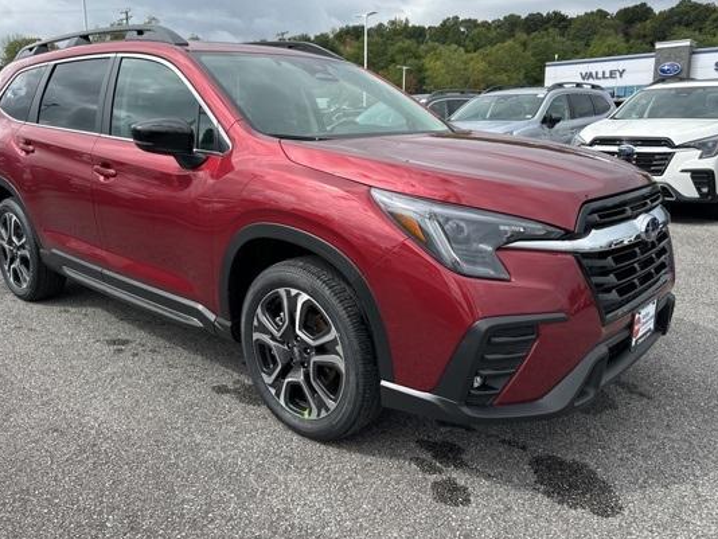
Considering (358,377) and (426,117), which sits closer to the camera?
(358,377)

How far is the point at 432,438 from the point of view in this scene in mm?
2955

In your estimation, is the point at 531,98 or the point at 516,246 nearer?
the point at 516,246

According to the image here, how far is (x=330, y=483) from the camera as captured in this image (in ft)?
8.58

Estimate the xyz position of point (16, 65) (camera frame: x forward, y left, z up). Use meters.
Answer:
(4.87, 2.59, 1.55)

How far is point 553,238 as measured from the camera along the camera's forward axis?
7.71ft

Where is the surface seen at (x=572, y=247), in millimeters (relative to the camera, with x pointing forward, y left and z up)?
(2361, -754, 77)

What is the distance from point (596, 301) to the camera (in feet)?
7.93

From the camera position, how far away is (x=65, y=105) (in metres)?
4.11

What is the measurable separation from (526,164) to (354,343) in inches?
40.9

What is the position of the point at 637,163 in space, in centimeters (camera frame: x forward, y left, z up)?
(791, -331, 126)

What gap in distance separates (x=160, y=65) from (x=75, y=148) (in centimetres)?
82

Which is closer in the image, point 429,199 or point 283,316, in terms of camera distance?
point 429,199

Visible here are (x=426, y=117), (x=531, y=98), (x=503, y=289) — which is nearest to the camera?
(x=503, y=289)

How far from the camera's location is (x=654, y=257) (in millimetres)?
2859

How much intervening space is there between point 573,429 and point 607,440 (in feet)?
0.49

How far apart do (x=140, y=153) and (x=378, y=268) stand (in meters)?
1.65

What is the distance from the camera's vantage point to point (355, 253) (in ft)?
8.15

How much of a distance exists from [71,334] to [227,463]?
79.1 inches

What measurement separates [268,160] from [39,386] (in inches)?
71.1

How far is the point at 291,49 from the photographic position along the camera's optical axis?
417cm

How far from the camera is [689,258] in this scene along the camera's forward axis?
6.22m

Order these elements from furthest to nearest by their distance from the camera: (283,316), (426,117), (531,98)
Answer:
1. (531,98)
2. (426,117)
3. (283,316)
